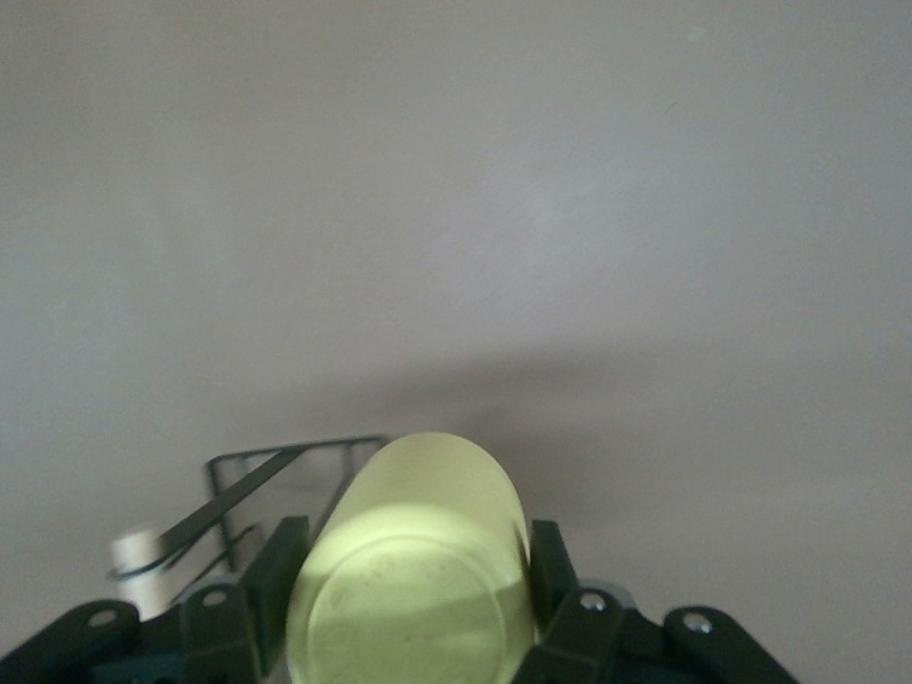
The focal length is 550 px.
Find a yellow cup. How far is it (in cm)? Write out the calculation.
Pixel: (409, 594)
Opposite edges: (307, 558), (526, 558)
Apparent span = 526 - 307 = 219 px
True span ≈ 5.3 cm
Depth = focal length * true span / apparent span = 550 * 5.3 / 219 = 13.3 cm
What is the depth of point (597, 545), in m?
0.38
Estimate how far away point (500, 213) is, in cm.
36.3
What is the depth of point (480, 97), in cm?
35.8
